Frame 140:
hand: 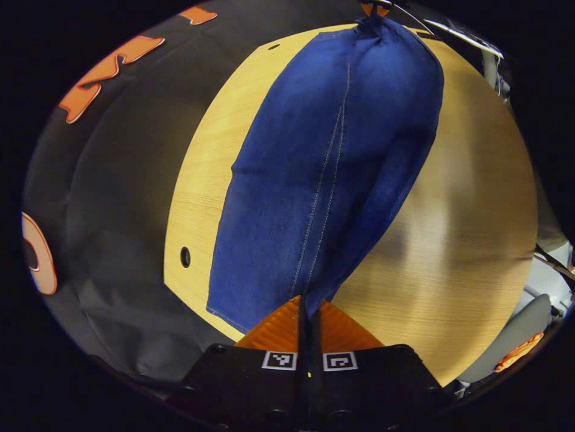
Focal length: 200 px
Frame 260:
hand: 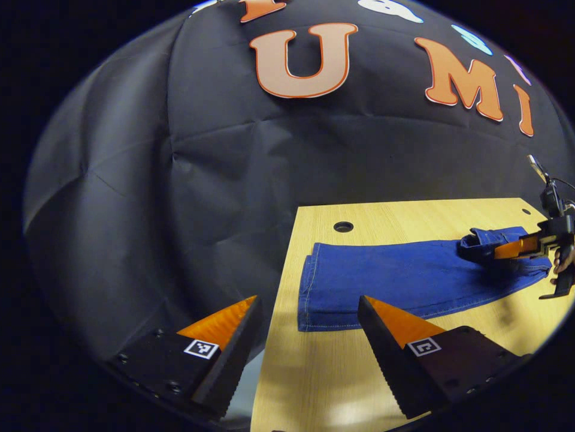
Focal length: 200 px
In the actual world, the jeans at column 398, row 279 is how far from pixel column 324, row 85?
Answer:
~503mm.
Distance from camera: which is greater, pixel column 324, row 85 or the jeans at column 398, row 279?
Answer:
Pixel column 324, row 85.
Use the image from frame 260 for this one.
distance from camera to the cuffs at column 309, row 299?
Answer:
~289mm.
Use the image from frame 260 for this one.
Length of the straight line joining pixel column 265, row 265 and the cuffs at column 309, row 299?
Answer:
~368mm.
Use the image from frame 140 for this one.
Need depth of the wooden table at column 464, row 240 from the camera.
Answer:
~132mm.
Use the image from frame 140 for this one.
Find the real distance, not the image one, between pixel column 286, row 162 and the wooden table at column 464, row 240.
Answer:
~245mm.
